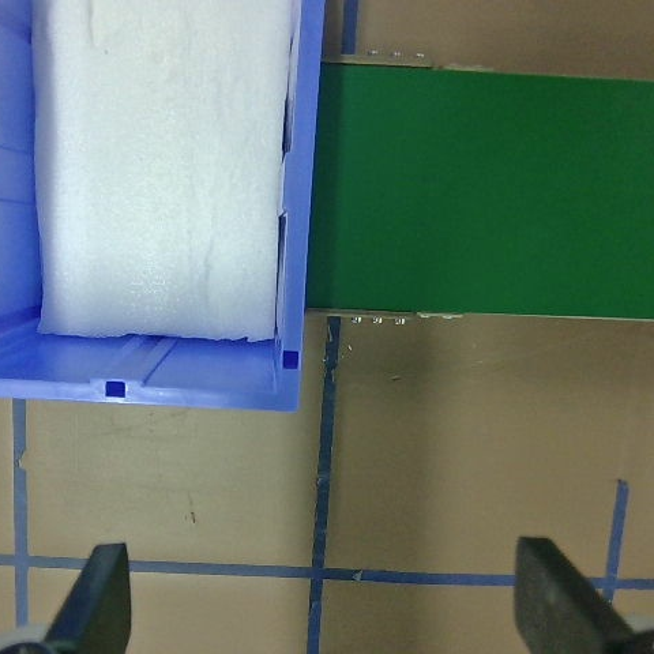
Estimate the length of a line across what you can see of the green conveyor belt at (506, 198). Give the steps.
Actual span: about 14.6 cm
Opposite edges: (503, 313), (510, 76)
Span in pixels = sqrt((510 - 503)^2 + (313 - 76)^2) = 237 px
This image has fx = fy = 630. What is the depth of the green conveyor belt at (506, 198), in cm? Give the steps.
Distance from the camera = focal length * actual span / span in pixels = 630 * 14.6 / 237 = 38.8 cm
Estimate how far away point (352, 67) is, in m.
0.382
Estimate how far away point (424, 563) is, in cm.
51.3
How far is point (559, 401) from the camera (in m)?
0.492
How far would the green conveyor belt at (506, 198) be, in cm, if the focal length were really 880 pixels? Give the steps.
Distance from the camera = focal length * actual span / span in pixels = 880 * 14.6 / 237 = 54.2 cm
